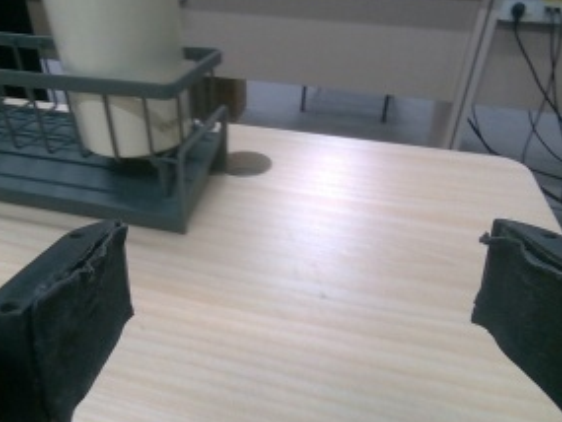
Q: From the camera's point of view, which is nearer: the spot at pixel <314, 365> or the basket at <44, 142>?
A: The spot at pixel <314, 365> is closer to the camera.
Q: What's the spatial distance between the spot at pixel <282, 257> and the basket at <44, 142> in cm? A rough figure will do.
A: That's roughly 20 cm.
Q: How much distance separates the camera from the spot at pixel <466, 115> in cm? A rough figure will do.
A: 149 cm, roughly.
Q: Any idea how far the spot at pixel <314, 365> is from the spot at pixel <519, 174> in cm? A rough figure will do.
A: roughly 28 cm
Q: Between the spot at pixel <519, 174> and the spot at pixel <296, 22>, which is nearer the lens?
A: The spot at pixel <519, 174> is closer to the camera.
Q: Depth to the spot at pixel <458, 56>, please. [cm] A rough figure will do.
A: Its depth is about 141 cm.
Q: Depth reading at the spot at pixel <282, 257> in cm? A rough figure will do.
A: That's 28 cm.
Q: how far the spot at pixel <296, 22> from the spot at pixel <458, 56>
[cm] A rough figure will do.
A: 54 cm
